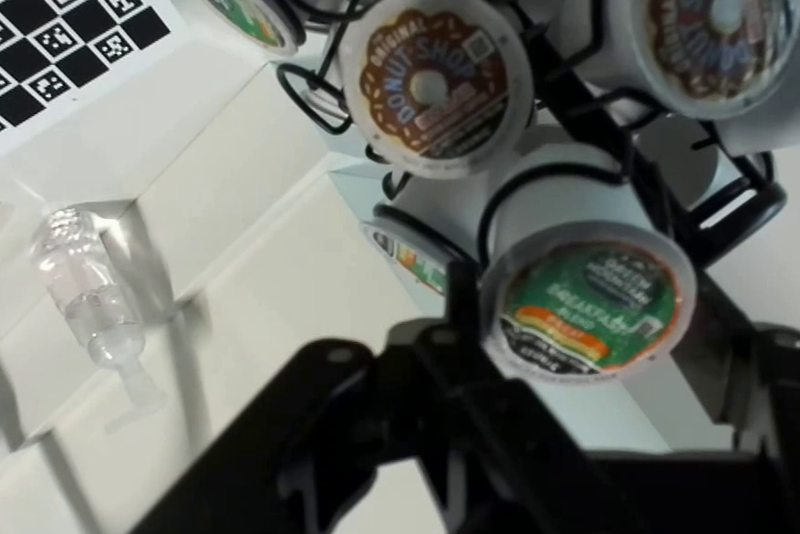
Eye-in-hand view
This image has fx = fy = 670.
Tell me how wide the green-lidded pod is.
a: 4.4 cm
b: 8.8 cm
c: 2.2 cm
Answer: a
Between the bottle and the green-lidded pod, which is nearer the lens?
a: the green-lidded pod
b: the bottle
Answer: a
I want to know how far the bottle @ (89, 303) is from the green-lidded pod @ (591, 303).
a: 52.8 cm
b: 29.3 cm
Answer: a
